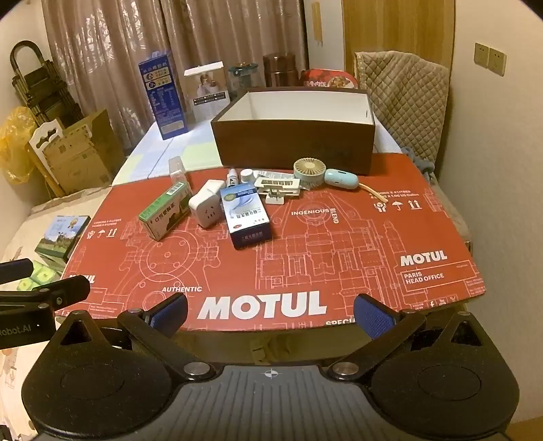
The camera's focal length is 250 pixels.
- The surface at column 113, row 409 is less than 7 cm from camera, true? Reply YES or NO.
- YES.
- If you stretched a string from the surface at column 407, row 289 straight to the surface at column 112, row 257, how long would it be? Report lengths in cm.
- 52.0 cm.
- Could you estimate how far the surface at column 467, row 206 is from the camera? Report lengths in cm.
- 84.0 cm.
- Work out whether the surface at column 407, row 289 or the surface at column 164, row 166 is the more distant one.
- The surface at column 164, row 166.
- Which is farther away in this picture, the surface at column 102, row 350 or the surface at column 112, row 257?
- The surface at column 112, row 257.
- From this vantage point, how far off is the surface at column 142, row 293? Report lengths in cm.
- 36.8 cm.
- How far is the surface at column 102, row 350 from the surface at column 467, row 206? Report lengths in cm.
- 119.3 cm.
